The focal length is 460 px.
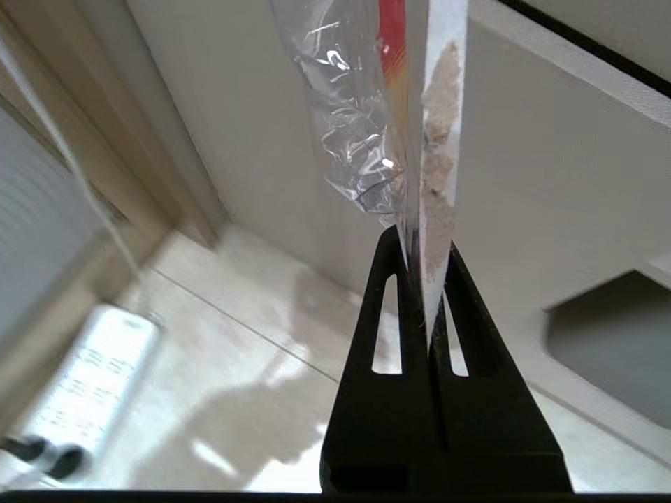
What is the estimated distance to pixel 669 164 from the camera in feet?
0.614

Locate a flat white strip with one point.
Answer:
(441,140)

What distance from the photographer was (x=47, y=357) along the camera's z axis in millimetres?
651

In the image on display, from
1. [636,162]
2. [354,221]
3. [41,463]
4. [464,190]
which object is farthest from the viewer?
[41,463]

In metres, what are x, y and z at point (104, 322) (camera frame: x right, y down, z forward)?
(-0.331, 0.102, 0.682)

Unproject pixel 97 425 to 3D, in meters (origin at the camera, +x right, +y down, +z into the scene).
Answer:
(-0.305, 0.225, 0.607)

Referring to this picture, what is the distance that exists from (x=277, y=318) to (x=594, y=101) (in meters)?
0.575

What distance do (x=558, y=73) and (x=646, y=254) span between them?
131 millimetres

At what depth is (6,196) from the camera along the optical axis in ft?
1.515

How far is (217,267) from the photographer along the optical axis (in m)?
0.721

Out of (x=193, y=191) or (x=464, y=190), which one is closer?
(x=464, y=190)

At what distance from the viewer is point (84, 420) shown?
608mm

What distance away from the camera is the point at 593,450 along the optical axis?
2.097ft

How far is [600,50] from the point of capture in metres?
0.172

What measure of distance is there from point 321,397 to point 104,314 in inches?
13.23

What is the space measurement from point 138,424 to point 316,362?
256 mm

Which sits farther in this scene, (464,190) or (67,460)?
(67,460)

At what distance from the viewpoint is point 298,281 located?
2.303 feet

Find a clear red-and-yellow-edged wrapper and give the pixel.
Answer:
[354, 132]
